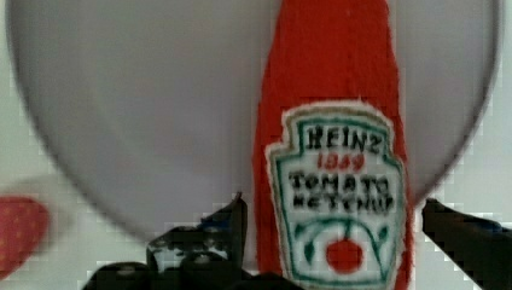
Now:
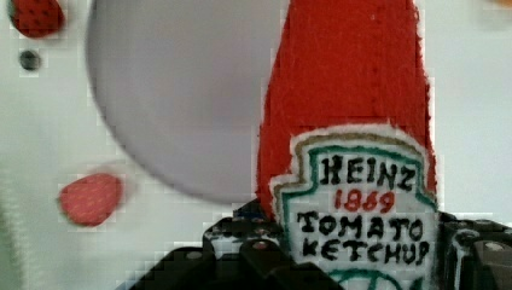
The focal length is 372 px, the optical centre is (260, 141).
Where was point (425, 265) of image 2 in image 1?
moved
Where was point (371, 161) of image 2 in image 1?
moved
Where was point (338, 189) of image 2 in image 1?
moved
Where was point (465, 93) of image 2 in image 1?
out of view
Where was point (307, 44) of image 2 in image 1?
moved
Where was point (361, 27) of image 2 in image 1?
moved
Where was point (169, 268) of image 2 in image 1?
on the gripper
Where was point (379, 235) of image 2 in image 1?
moved
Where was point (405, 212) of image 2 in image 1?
moved
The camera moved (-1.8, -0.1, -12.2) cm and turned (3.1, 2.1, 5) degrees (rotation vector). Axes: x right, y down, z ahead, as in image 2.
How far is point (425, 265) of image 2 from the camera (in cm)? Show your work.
Match in image 1: it moved, so can't triangulate
Depth ≈ 12.5 cm
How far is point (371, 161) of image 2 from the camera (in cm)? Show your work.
Match in image 1: it moved, so can't triangulate
Depth ≈ 12.6 cm
